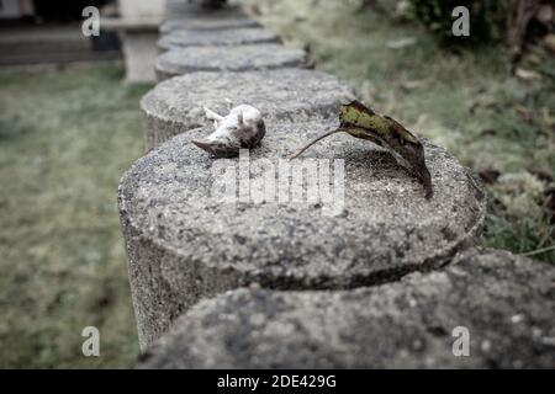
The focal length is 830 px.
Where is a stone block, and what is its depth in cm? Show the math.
Location: (284, 218)
Opposite edges: (123, 233), (484, 198)
Span in the image = sqrt((484 - 123)^2 + (233 - 198)^2) = 363 px
Physical span ≈ 20.0 cm
Depth = focal length * physical span / span in the image = 830 * 20.0 / 363 = 45.7 cm
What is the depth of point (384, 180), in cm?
49.0
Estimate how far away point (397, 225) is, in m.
0.445
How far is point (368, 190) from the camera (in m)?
0.481
